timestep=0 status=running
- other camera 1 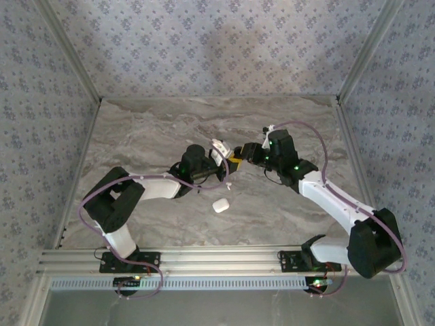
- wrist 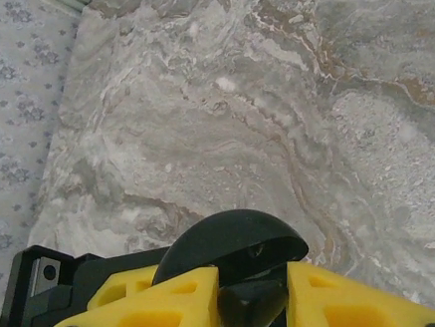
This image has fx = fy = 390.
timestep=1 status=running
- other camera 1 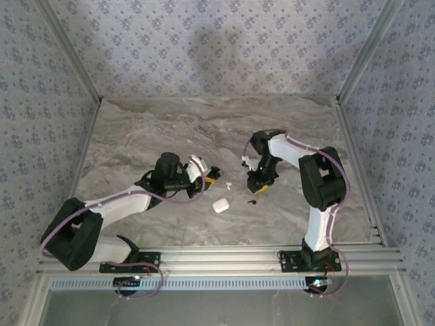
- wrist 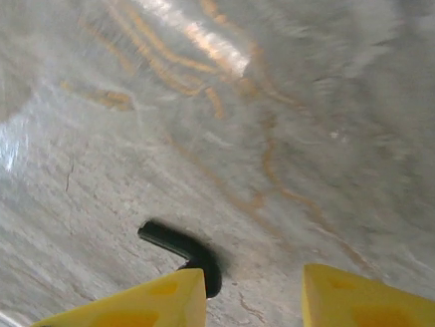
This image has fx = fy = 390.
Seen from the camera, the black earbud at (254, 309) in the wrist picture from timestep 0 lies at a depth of 89 millimetres.
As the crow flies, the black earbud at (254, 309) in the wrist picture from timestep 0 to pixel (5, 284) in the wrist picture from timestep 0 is 730 millimetres.
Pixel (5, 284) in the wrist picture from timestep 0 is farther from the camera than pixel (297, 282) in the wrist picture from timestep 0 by 617 millimetres.
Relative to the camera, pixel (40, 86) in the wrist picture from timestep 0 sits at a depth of 745 millimetres.
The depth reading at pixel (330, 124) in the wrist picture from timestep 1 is 85 millimetres.
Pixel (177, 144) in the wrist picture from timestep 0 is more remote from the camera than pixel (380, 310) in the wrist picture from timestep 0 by 369 millimetres.
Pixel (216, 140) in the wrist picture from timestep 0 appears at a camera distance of 392 millimetres.
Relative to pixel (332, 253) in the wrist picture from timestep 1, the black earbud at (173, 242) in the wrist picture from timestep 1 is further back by 22 millimetres.
